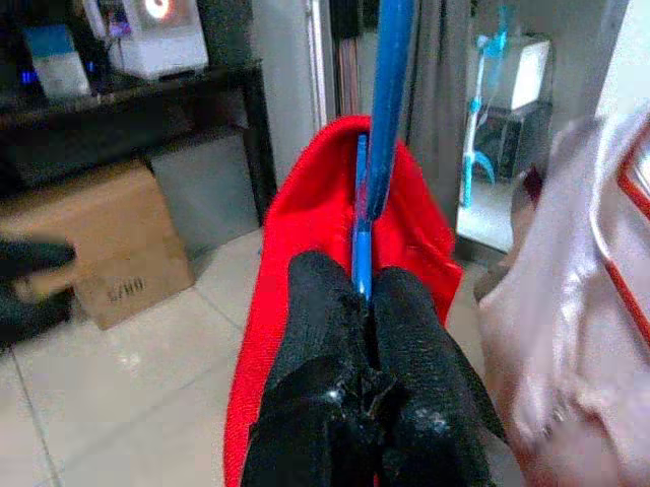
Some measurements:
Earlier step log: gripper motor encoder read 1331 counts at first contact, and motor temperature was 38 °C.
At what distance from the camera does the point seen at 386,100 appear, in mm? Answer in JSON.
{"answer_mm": 67}
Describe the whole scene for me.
A dark gripper points into a room with a light tiled floor, with red fabric and a blue rod-like object right in front of it. On the left, a cardboard box sits by a dark desk that has a white case with a glowing light on top. On the right there is blurry pale fabric, with a grey curtain and a mirror-like panel farther back.
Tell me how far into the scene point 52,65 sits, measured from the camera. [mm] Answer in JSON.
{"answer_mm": 1102}
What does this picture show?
A black gripper is at a blue rod-like object in front of a red cloth, in a room with a tiled floor, a dark desk and a cardboard box.
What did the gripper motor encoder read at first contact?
It read 1331 counts.
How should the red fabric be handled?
Pinch a fold of it gently and lift slowly so it doesn't snag or slip.
